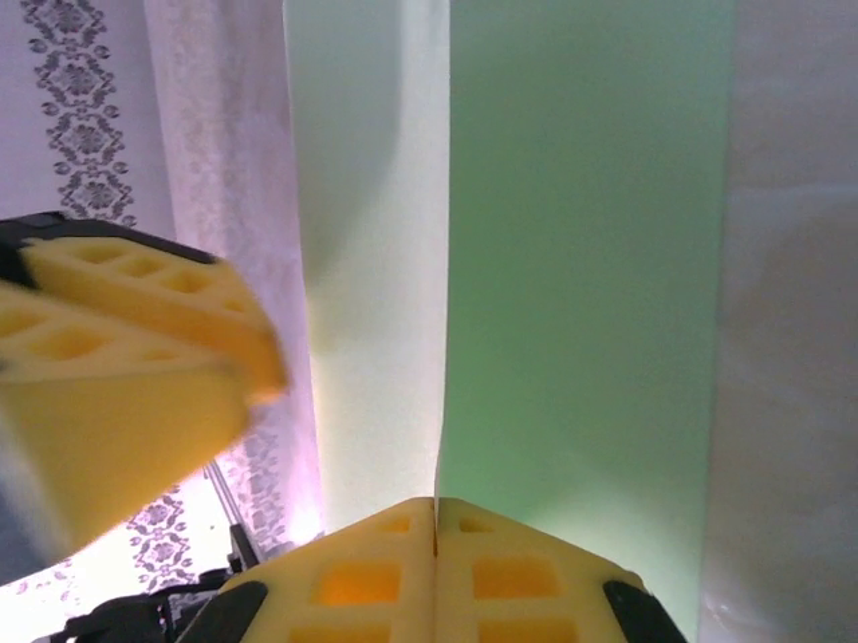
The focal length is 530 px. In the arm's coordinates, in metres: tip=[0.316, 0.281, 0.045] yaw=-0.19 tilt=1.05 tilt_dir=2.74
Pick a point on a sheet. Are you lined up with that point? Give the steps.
Sheet: pixel (590, 241)
Going straight down, the gripper lands at: (568, 474)
Error right in the image ~ 0.002 m
Error up in the image ~ 0.048 m
Image right, in the arm's axes = (cos(yaw), sin(yaw)) = (cos(-0.19), sin(-0.19)) = (0.982, -0.189)
Image up, in the arm's axes = (-sin(yaw), cos(yaw)) = (0.189, 0.982)
Move = error right * image right + error up * image up = 0.002 * (0.982, -0.189) + 0.048 * (0.189, 0.982) = (0.011, 0.047) m
Target = tip + move = (0.316, 0.281) + (0.011, 0.047) = (0.327, 0.328) m
Length of the move = sqrt(0.011**2 + 0.047**2) = 0.048 m
Lined up (within 0.02 m)? 0.048 >= 0.02, so no
